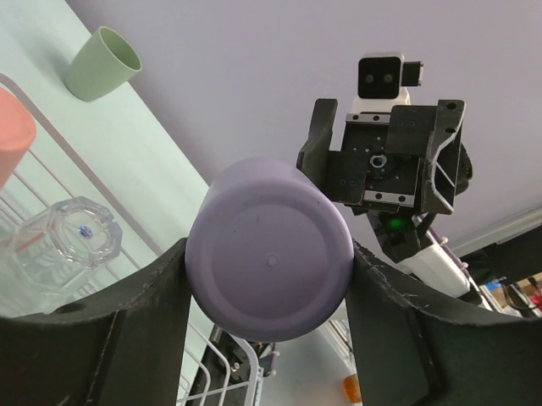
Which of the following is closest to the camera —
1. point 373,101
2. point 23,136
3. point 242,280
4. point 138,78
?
point 242,280

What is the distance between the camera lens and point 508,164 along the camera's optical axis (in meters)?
0.750

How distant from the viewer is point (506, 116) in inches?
27.86

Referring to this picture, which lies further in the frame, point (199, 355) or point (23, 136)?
point (199, 355)

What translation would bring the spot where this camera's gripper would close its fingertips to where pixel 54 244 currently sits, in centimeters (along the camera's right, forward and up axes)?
(-17.1, 10.9, -1.3)

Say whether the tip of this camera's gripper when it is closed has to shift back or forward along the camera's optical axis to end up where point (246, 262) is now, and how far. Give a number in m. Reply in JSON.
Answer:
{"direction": "back", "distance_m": 0.032}

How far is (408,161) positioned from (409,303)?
25.2cm

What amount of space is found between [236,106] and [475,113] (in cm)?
52.2

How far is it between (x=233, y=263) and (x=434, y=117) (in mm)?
254

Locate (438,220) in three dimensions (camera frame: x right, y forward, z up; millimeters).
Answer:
(409, 819, -37)

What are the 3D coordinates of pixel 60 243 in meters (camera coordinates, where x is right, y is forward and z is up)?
(-0.169, 0.260, -0.030)

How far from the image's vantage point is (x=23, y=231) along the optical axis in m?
0.267

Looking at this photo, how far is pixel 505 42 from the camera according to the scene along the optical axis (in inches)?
25.64

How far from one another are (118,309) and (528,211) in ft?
3.189

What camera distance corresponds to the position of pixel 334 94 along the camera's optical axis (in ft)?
2.346

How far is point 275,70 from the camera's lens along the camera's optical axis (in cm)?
70.5

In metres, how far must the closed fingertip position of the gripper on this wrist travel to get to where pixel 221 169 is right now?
0.676

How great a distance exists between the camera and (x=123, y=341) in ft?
0.239

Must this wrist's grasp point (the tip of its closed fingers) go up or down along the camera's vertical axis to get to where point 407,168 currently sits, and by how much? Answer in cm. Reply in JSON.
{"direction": "up", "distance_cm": 5.1}

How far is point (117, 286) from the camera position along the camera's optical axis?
0.301 ft

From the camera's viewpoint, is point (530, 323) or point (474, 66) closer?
point (530, 323)

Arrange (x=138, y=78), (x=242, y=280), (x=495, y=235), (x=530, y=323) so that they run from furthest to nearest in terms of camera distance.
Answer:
(x=495, y=235) → (x=138, y=78) → (x=242, y=280) → (x=530, y=323)

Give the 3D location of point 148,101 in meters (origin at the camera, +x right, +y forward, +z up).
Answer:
(-0.285, 0.749, 0.236)

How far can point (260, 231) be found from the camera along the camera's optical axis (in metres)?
0.117

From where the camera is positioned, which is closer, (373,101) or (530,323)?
(530,323)

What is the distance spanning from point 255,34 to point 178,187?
13.90 inches

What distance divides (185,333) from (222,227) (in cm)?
4.3
